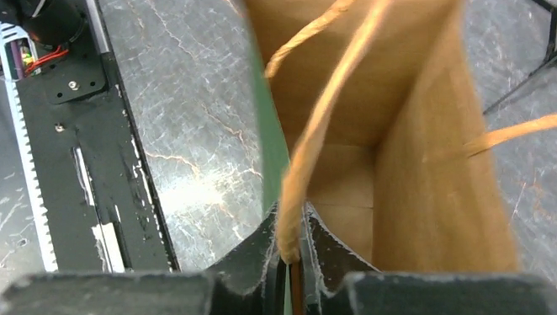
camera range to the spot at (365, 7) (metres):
0.189
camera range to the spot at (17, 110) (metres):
0.448
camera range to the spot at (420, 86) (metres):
0.231
